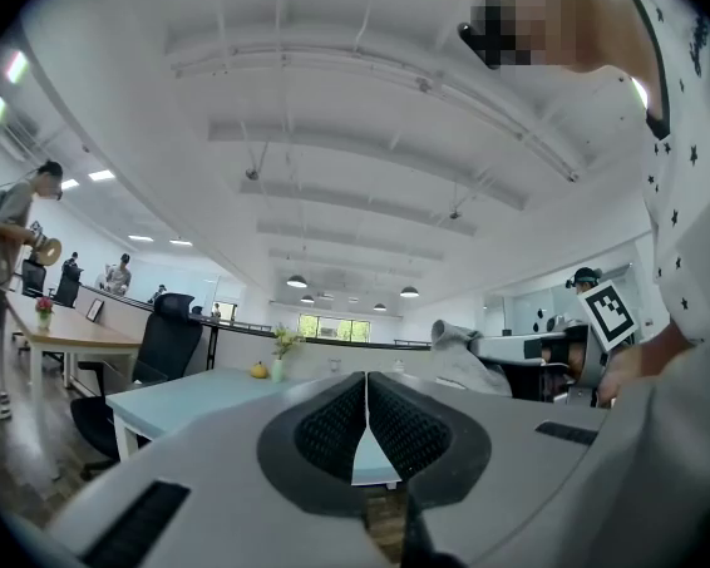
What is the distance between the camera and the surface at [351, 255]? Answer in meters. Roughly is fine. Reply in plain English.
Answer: Measured from the camera, the surface at [351, 255] is 5.75 meters away.
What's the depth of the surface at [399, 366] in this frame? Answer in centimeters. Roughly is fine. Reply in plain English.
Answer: The surface at [399, 366] is at a depth of 105 centimeters.
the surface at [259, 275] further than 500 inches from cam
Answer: Nope
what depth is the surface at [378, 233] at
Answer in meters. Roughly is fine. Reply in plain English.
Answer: The camera is separated from the surface at [378, 233] by 4.79 meters.
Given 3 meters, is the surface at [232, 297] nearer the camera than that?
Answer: Nope
